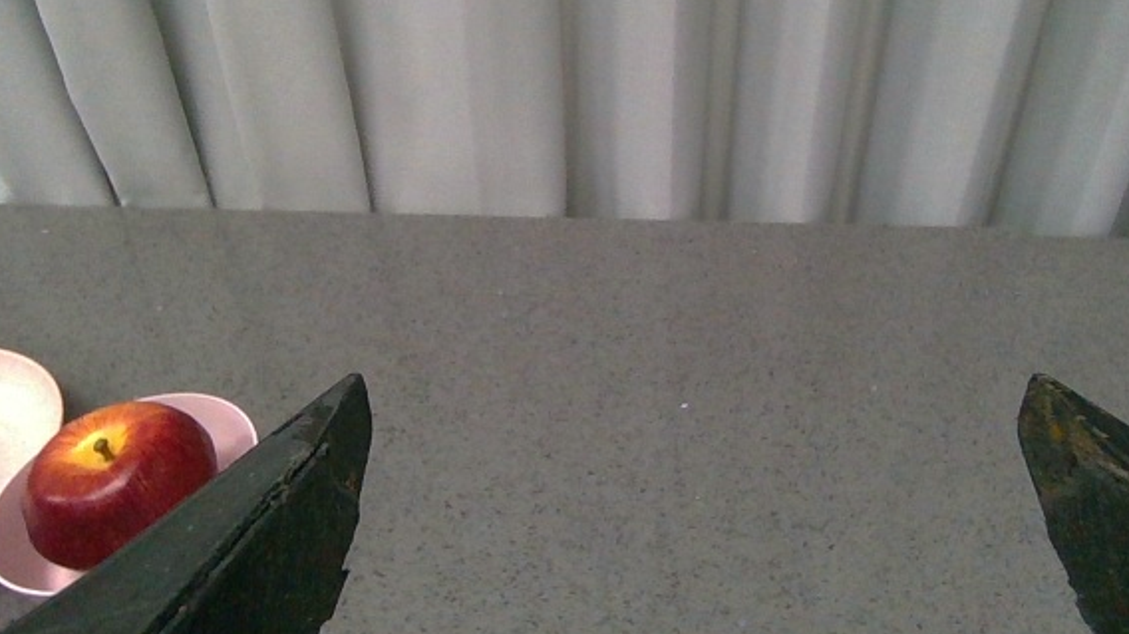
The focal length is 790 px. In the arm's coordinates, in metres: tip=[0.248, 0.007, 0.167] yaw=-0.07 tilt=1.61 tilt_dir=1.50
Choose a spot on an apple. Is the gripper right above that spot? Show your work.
Apple: at (118, 466)
Spot straight below the gripper: below the image
Gap right in the image: about -0.233 m
Gap up in the image: about 0.179 m
Image right, in the arm's axes = (cos(yaw), sin(yaw)) = (cos(-0.07), sin(-0.07)) = (0.998, -0.070)
Image up, in the arm's axes = (-sin(yaw), cos(yaw)) = (0.070, 0.998)
Move = gap right * image right + gap up * image up = -0.233 * (0.998, -0.070) + 0.179 * (0.070, 0.998) = (-0.220, 0.195) m
New position = tip + move = (0.248, 0.007) + (-0.220, 0.195) = (0.028, 0.202) m
Length of the move = sqrt((-0.220)^2 + 0.195^2) = 0.294 m
Lined up (within 0.02 m)? 0.294 >= 0.02, so no
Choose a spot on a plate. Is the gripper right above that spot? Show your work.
Plate: at (10, 559)
Spot straight below the gripper: below the image
Gap right in the image: about -0.302 m
Gap up in the image: about 0.178 m
Image right, in the arm's axes = (cos(yaw), sin(yaw)) = (cos(-0.07), sin(-0.07)) = (0.998, -0.070)
Image up, in the arm's axes = (-sin(yaw), cos(yaw)) = (0.070, 0.998)
Move = gap right * image right + gap up * image up = -0.302 * (0.998, -0.070) + 0.178 * (0.070, 0.998) = (-0.289, 0.199) m
New position = tip + move = (0.248, 0.007) + (-0.289, 0.199) = (-0.041, 0.206) m
Length of the move = sqrt((-0.289)^2 + 0.199^2) = 0.351 m
Lined up (within 0.02 m)? 0.351 >= 0.02, so no
